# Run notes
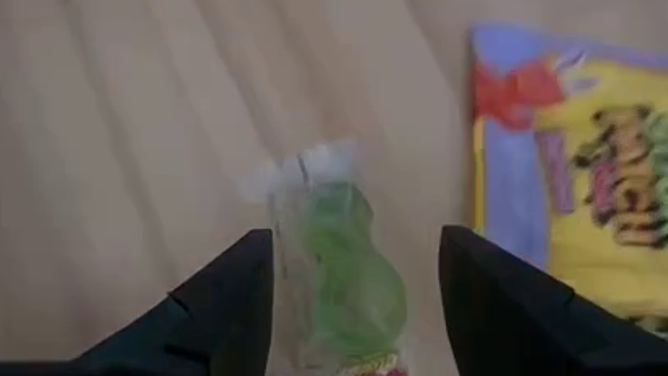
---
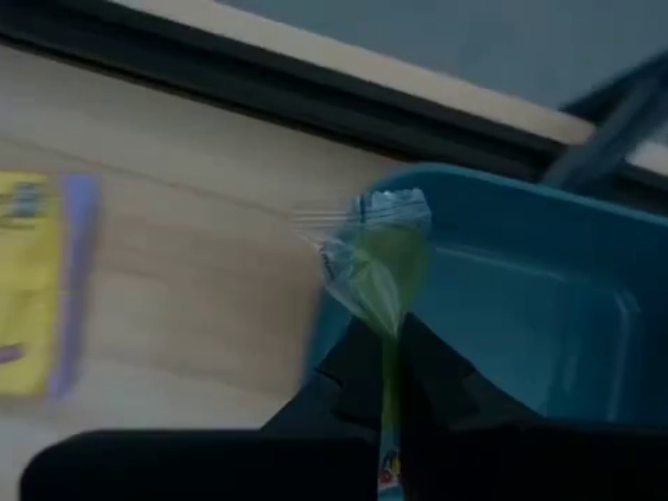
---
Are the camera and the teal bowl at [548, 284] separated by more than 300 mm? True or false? False.
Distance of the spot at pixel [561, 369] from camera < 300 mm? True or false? True.
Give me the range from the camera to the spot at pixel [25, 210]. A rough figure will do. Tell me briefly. The depth of the spot at pixel [25, 210] is 160 mm.
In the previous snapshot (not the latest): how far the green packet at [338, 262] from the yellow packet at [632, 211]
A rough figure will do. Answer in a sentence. Going straight from the green packet at [338, 262] to the yellow packet at [632, 211] covers 79 mm.
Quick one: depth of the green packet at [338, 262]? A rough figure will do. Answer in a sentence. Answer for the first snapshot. The photo places the green packet at [338, 262] at a depth of 145 mm.
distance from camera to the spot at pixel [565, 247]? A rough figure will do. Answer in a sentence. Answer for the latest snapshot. The distance from the camera to the spot at pixel [565, 247] is 173 mm.
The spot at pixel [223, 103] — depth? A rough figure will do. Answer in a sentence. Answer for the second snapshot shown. The spot at pixel [223, 103] appears at a camera distance of 179 mm.
